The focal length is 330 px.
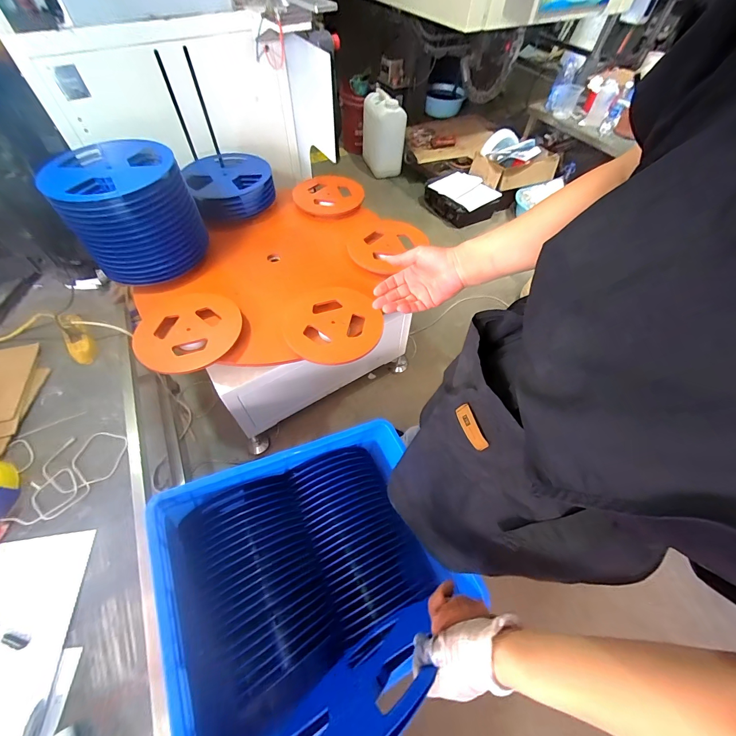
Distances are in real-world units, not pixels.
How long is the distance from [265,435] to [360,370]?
1.419 feet

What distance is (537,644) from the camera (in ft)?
1.117

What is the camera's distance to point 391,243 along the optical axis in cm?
114.4

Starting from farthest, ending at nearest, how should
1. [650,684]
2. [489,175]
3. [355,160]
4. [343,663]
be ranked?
[355,160] → [489,175] → [343,663] → [650,684]

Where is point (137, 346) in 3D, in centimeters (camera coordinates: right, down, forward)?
(-57.3, -5.3, 83.1)

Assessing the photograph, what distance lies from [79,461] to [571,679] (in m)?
0.972

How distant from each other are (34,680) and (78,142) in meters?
1.469

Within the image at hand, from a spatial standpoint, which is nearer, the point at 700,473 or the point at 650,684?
the point at 700,473

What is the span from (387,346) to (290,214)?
610mm

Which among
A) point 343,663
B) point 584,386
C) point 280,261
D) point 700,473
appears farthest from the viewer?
point 280,261

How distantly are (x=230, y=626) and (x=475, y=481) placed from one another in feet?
1.902

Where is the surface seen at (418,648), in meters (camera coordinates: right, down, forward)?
(0.063, 0.354, 0.423)

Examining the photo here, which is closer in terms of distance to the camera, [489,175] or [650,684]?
[650,684]

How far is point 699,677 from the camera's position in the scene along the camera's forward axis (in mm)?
259

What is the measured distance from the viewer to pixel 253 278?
42.02 inches

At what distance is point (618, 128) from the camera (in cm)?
186.3

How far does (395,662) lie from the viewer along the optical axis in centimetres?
47.2

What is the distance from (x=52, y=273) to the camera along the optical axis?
167.9 centimetres

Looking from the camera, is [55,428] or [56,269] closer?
[55,428]

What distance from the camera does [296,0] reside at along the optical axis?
926mm

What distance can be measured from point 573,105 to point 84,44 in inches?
94.00

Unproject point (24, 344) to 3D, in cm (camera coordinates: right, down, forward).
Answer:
(-98.1, -6.6, 95.7)

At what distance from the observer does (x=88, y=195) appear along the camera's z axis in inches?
31.75
